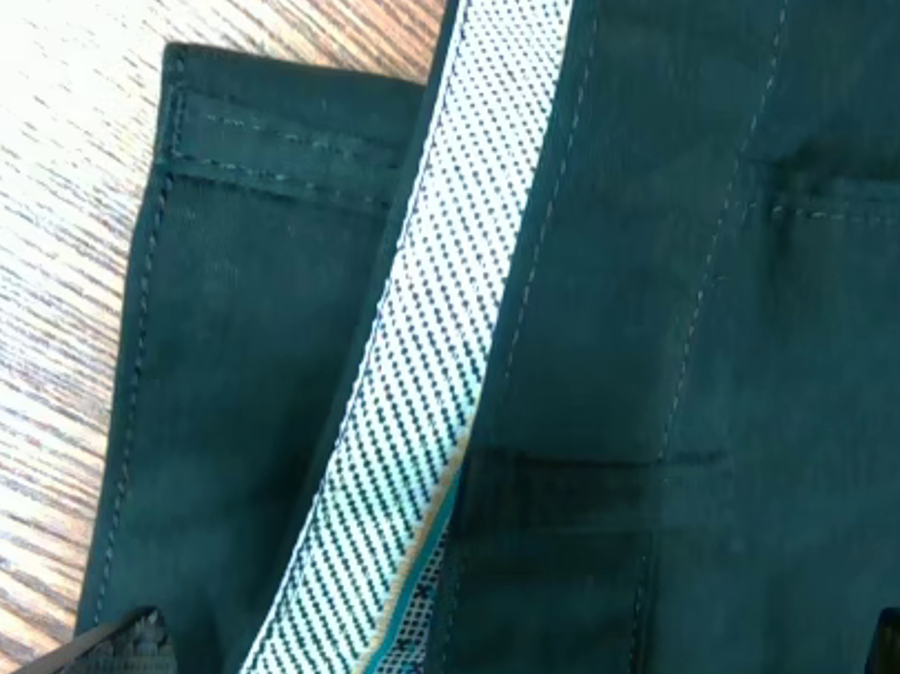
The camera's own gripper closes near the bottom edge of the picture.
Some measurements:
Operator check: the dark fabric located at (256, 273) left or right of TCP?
left
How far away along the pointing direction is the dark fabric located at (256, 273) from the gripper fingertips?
0.040 meters
